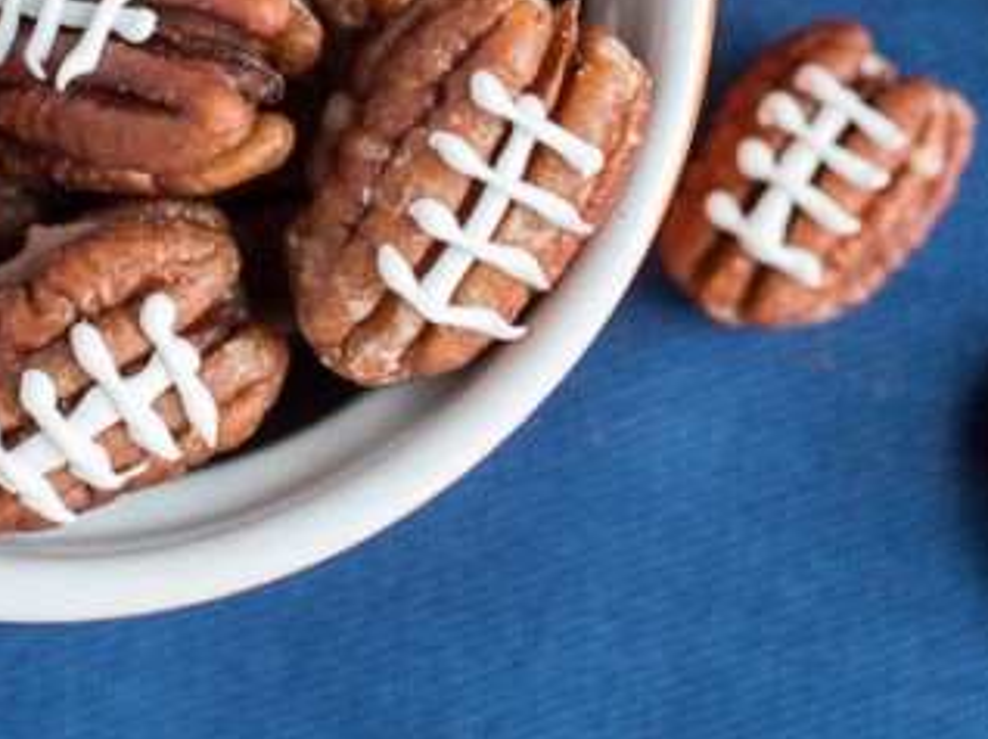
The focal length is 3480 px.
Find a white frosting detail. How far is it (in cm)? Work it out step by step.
Pixel: (489, 212)
Opposite edges: (430, 321), (542, 100)
Size in pixels = √((542 − 430)² + (321 − 100)²) = 248 px
Physical size ≈ 1.8 cm
Distance from the camera = focal length × physical size ÷ size in pixels = 3480 × 1.8 ÷ 248 = 25.3 cm
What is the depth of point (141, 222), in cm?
25.6
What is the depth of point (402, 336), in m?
0.255
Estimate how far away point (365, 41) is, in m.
0.266
